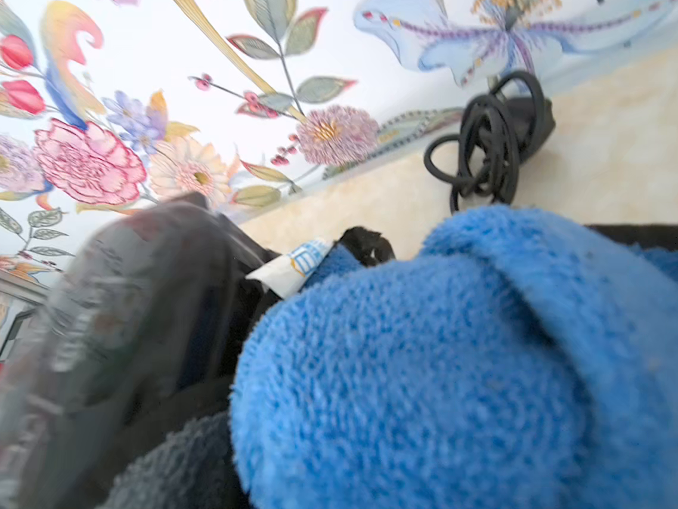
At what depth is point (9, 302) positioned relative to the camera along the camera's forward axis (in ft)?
2.428

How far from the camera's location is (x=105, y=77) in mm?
373

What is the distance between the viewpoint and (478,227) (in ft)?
0.241

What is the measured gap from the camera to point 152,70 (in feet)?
1.202

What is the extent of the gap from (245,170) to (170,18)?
0.174 metres

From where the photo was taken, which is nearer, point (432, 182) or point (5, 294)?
point (432, 182)

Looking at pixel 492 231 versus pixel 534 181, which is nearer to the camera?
pixel 492 231

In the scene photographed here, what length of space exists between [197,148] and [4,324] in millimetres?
607

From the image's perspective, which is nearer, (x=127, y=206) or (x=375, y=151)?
(x=375, y=151)

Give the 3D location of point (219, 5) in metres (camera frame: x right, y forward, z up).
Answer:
(-0.098, 0.319, 0.187)

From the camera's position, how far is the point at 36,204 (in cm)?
54.4

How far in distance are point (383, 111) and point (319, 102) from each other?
6.4 cm

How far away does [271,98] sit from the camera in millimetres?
391

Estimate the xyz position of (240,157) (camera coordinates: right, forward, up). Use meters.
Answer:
(-0.116, 0.457, 0.105)

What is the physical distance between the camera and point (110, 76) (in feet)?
1.225

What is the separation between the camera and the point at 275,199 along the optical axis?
0.518m

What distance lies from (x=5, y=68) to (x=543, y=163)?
494mm

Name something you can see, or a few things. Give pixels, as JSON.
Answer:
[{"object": "blue cloth", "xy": [525, 412]}]
